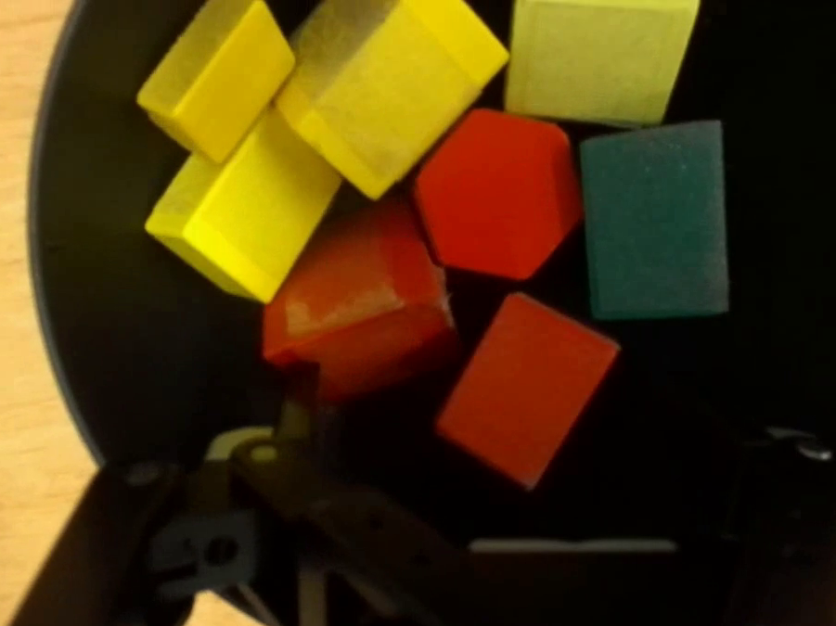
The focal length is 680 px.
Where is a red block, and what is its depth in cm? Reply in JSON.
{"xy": [528, 389], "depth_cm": 14.4}
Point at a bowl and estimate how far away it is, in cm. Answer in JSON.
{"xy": [93, 307], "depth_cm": 12.9}
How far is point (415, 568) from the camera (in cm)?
8.3
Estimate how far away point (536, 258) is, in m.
0.149
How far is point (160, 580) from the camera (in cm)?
10.1
